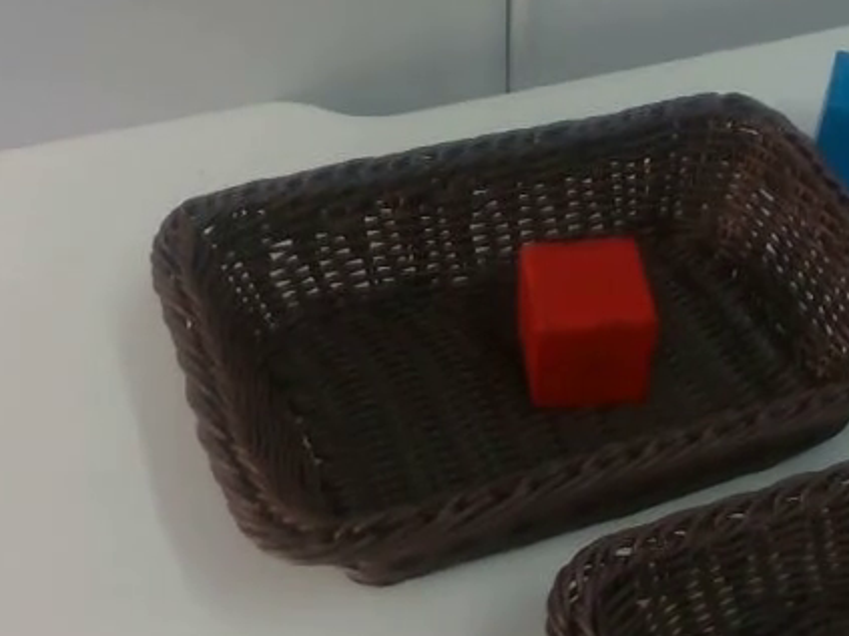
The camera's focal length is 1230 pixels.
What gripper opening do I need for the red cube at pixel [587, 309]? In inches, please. 2.2 in.
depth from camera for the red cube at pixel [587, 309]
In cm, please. 48.7 cm.
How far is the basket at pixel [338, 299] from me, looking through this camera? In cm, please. 54.6 cm.
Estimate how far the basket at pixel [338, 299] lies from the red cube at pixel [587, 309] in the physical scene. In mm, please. 126 mm.
